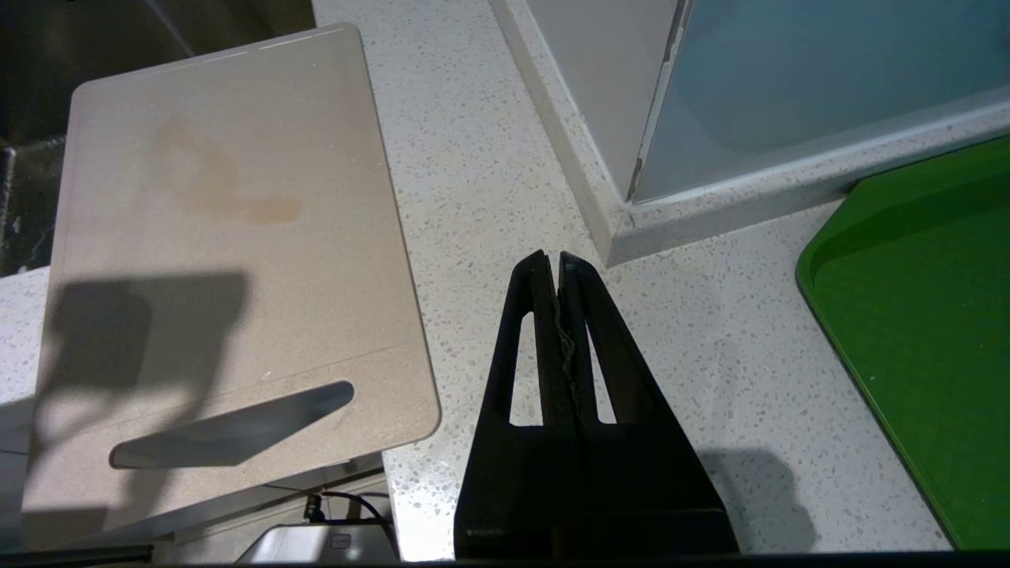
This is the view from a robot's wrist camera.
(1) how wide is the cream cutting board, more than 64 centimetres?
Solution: no
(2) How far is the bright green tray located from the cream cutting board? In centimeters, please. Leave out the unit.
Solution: 50
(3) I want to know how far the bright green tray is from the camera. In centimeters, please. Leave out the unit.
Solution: 34
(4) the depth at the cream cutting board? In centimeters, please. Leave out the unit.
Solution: 39
